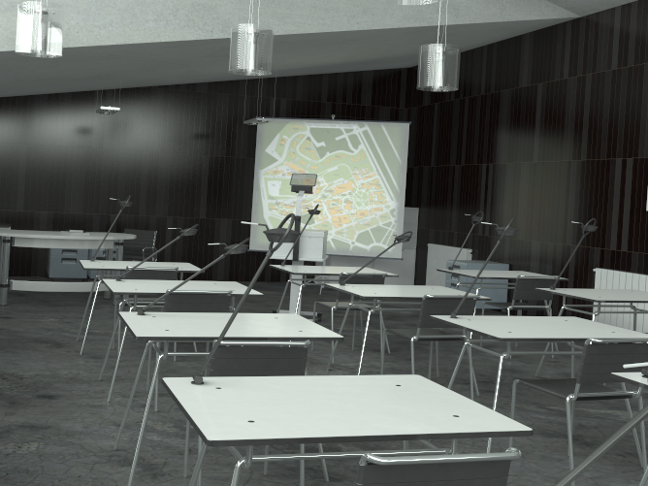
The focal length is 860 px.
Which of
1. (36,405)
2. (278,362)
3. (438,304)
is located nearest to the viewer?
(278,362)

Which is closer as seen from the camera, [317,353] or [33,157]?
[317,353]

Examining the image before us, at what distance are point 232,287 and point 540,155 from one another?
5292mm

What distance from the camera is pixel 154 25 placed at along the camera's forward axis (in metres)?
7.57

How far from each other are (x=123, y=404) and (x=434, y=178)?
25.3 ft

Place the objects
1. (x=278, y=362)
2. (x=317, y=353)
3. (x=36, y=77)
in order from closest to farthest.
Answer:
(x=278, y=362) < (x=317, y=353) < (x=36, y=77)

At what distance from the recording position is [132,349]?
21.7 feet

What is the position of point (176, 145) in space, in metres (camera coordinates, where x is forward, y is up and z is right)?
(11.70, 1.35, -2.04)

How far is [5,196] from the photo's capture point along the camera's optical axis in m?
11.0

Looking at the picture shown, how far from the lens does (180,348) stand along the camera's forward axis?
6.79 m

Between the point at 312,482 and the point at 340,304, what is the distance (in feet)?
10.3

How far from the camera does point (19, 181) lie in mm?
11022

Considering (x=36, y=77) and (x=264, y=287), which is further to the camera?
(x=264, y=287)

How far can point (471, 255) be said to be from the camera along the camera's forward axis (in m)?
11.0

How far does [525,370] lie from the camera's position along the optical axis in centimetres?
680

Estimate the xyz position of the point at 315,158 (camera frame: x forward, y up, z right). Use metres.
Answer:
(11.36, 1.12, -0.11)

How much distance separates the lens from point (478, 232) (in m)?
10.8

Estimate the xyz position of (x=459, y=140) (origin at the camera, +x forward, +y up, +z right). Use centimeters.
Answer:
(1136, 135, 176)

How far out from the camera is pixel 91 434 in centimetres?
433

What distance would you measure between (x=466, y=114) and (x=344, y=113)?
2025 mm

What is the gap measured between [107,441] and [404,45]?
269 inches

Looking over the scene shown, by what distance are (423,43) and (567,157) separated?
211 cm

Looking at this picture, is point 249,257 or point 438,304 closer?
point 438,304
